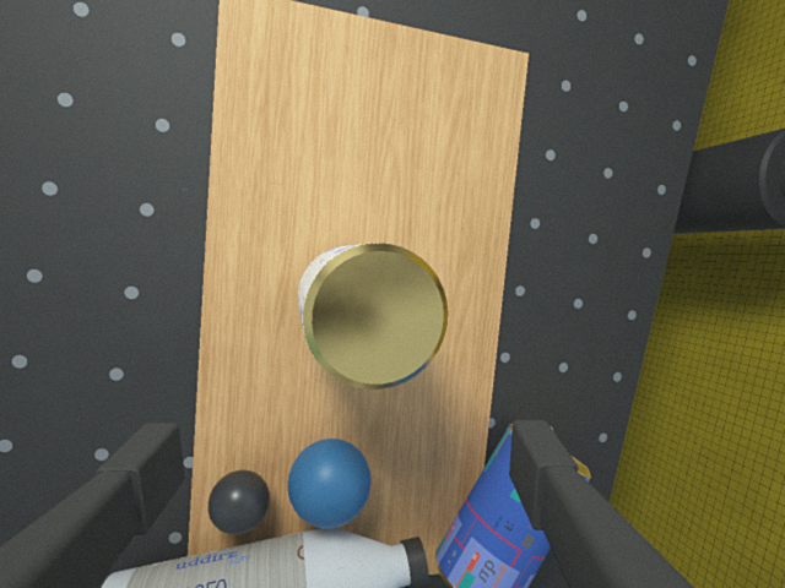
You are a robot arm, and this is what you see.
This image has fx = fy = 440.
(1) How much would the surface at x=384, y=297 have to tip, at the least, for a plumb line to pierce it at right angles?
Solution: 0°
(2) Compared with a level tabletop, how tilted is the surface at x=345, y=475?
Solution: 37°
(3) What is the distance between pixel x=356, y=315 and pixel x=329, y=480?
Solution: 12.7 cm
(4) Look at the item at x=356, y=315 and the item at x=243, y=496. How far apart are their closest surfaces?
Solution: 10.0 cm
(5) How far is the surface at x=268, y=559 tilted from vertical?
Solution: 14°
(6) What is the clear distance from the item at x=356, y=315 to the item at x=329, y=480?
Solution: 6.1 cm
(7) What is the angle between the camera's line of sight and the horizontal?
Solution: 76°
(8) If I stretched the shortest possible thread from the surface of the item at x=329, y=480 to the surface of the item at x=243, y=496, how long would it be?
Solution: 1.3 cm
